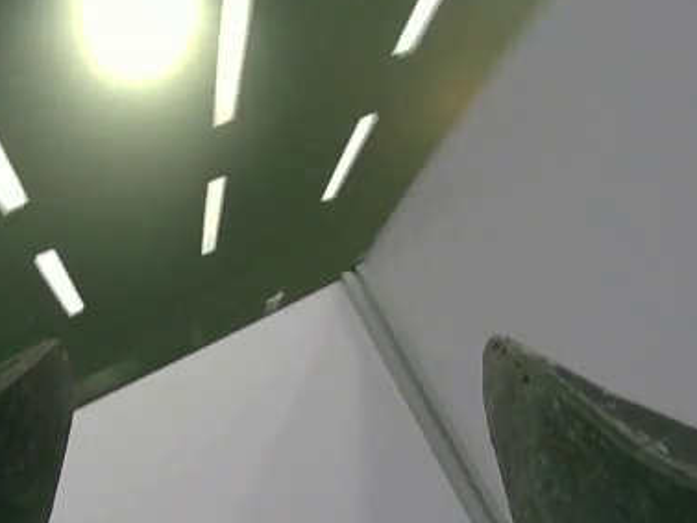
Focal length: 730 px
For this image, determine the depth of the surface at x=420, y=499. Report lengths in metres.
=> 0.819 m.
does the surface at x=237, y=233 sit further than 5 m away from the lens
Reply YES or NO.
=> NO.
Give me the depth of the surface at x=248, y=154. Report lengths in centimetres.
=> 203.8 cm.
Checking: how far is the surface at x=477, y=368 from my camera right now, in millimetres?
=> 759 mm.
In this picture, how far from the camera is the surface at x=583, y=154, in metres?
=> 0.587 m.
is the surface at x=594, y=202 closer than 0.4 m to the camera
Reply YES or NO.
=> NO.
